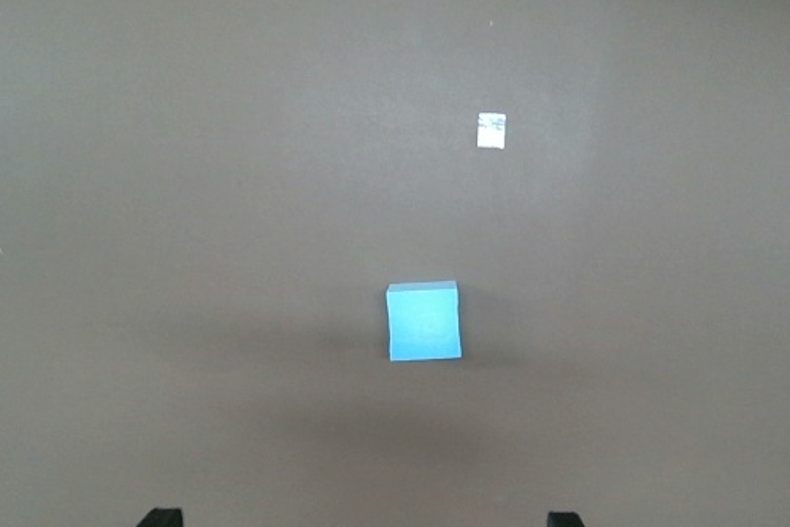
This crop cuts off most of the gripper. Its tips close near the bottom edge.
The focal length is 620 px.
I need to center on the sky-blue block. Shift left or right?
right
In the direction the fingers point, how far is the sky-blue block ahead of the jaws? Roughly is fine.
36 centimeters
